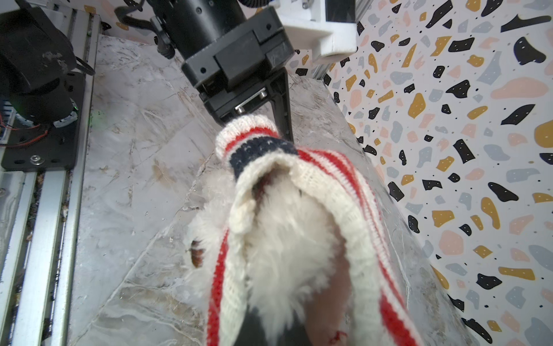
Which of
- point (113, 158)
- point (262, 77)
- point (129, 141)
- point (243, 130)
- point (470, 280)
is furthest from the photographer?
point (470, 280)

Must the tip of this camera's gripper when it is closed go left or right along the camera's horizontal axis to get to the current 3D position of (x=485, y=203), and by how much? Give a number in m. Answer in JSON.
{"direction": "right", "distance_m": 0.499}

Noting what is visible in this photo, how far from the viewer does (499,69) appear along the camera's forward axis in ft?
1.386

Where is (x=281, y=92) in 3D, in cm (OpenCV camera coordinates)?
(0.8, -5.8, 15.5)

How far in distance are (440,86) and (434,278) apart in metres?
0.466

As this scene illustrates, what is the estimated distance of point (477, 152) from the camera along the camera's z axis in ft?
1.505

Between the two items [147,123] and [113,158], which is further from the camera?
[147,123]

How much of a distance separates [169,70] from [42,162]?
31.1 cm

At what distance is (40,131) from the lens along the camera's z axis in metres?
0.293

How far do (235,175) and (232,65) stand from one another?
0.064m

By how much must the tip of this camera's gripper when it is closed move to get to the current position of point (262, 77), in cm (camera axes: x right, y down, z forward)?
(-0.6, -11.4, 4.9)

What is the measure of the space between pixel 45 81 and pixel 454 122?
2.581ft

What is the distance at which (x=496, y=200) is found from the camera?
438 millimetres

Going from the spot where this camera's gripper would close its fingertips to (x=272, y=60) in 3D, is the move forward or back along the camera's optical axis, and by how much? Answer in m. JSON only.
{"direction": "forward", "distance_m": 0.028}

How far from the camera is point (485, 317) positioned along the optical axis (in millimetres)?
460

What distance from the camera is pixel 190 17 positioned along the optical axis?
125mm

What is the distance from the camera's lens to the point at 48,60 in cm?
24.0

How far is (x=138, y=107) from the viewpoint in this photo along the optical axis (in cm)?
39.8

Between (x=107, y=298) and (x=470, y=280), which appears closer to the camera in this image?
(x=107, y=298)

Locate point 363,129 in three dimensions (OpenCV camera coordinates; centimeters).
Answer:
(32.8, -13.8, 69.7)

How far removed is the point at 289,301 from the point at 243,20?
0.162 metres

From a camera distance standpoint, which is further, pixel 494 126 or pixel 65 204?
pixel 494 126

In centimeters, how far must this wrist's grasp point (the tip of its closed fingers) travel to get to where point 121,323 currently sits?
26.5

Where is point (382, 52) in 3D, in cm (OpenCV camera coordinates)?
(35.5, -35.5, 62.4)

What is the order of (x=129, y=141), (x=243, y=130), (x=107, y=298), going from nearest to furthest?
(x=243, y=130), (x=107, y=298), (x=129, y=141)

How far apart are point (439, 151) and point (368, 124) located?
8.72 inches

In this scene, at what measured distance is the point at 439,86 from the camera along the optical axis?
51.1 cm
